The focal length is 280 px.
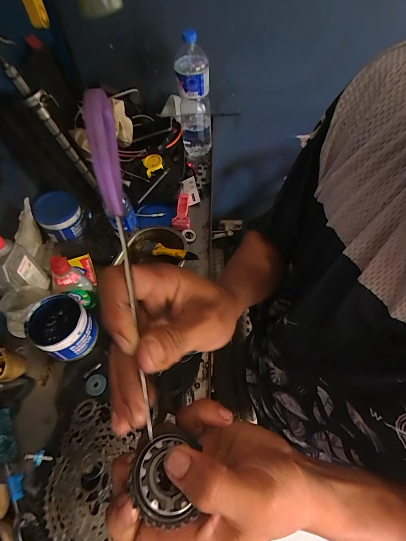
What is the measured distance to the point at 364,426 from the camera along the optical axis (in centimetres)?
26.0

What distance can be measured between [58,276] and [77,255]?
0.158 meters

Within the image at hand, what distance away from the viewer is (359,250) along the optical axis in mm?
220

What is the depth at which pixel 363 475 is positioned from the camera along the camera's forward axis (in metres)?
0.244

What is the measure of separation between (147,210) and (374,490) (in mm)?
690

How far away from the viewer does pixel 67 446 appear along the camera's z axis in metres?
0.472

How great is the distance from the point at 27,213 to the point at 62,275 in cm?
19.6

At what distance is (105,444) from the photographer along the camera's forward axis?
0.464m

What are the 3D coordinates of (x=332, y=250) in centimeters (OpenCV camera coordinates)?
(11.2, -1.7, 24.6)

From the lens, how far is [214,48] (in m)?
0.692

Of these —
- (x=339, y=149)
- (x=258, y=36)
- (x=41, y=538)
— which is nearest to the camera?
(x=339, y=149)

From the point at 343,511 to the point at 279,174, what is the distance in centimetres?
113.7

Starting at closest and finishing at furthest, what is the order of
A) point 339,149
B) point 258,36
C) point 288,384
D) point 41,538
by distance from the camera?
point 339,149 → point 288,384 → point 41,538 → point 258,36

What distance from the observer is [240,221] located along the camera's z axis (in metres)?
1.450

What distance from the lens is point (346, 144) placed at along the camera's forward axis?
24.8 centimetres

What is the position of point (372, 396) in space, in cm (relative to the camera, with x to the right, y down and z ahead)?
(14.4, 10.7, 24.1)

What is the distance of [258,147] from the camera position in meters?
1.062

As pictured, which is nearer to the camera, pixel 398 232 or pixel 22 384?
pixel 398 232

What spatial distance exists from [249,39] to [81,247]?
2.390ft

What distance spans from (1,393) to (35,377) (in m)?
0.056

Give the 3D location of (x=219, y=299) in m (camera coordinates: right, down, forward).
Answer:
(0.013, 0.022, 0.221)

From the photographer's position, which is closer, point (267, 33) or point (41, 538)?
point (41, 538)
